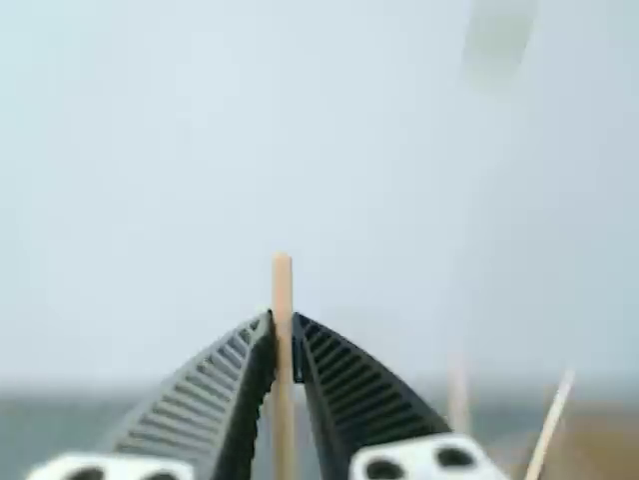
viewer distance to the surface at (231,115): 41 cm
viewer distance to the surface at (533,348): 55 cm
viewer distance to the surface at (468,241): 49 cm
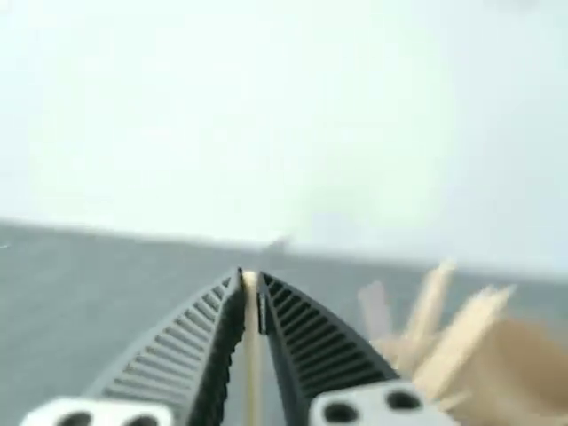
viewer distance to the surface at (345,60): 42 cm
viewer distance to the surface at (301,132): 49 cm
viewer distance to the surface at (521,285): 53 cm
